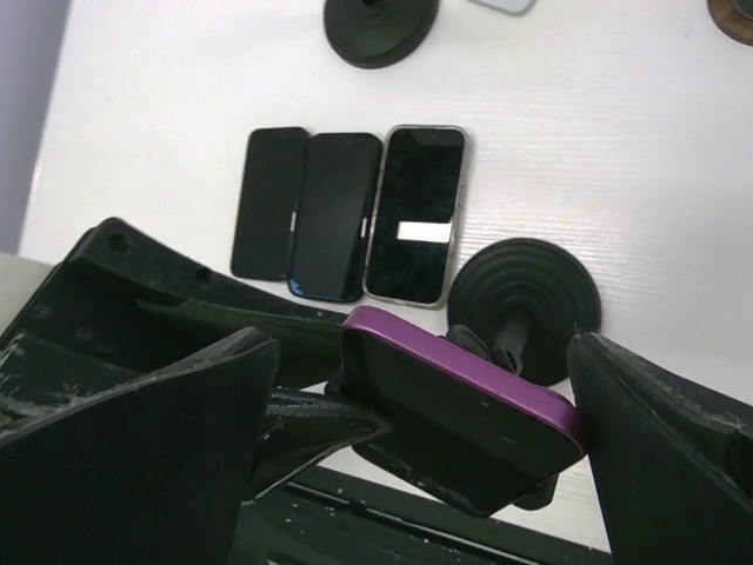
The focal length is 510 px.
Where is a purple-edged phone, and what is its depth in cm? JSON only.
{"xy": [485, 436], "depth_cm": 14.8}
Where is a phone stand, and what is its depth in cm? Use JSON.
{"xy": [374, 28], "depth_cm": 45.0}
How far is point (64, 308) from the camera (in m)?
0.175
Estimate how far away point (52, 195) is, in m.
0.602
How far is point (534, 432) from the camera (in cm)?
13.1
